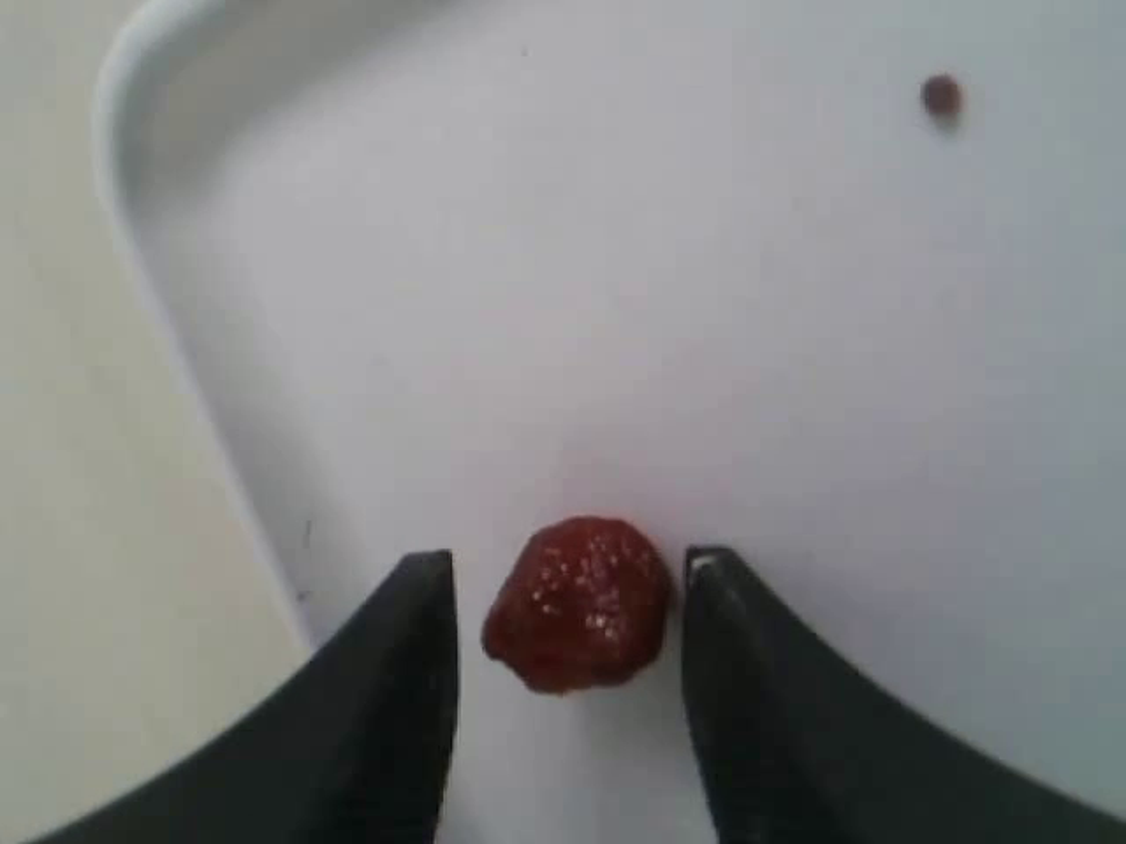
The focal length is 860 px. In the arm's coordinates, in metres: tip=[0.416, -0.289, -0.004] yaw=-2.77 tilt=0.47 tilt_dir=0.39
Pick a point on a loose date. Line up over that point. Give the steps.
Loose date: at (579, 603)
Spot straight below the gripper: (577, 606)
Gap right in the picture: about 0.000 m
Gap up in the picture: about 0.000 m
Picture right, in the arm's axes = (cos(yaw), sin(yaw)) = (cos(-2.77), sin(-2.77)) = (-0.932, -0.363)
Picture up, in the arm's axes = (-sin(yaw), cos(yaw)) = (0.363, -0.932)
Move = gap right * picture right + gap up * picture up = 0.000 * (-0.932, -0.363) + 0.000 * (0.363, -0.932) = (0.000, 0.000) m
Target = tip + move = (0.416, -0.289) + (0.000, 0.000) = (0.416, -0.289) m
Length of the move = sqrt(0.000^2 + 0.000^2) = 0.000 m
Lined up before moving (within 0.02 m)? 0.000 < 0.02, so yes
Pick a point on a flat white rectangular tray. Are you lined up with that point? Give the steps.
Flat white rectangular tray: at (440, 264)
Spot straight below the gripper: (577, 606)
Gap right in the picture: about -0.030 m
Gap up in the picture: about 0.043 m
Picture right, in the arm's axes = (cos(yaw), sin(yaw)) = (cos(-2.77), sin(-2.77)) = (-0.932, -0.363)
Picture up, in the arm's axes = (-sin(yaw), cos(yaw)) = (0.363, -0.932)
Move = gap right * picture right + gap up * picture up = -0.030 * (-0.932, -0.363) + 0.043 * (0.363, -0.932) = (0.044, -0.029) m
Target = tip + move = (0.416, -0.289) + (0.044, -0.029) = (0.460, -0.318) m
Length of the move = sqrt(0.044^2 + (-0.029)^2) = 0.053 m
Lined up (within 0.02 m)? 0.053 >= 0.02, so no
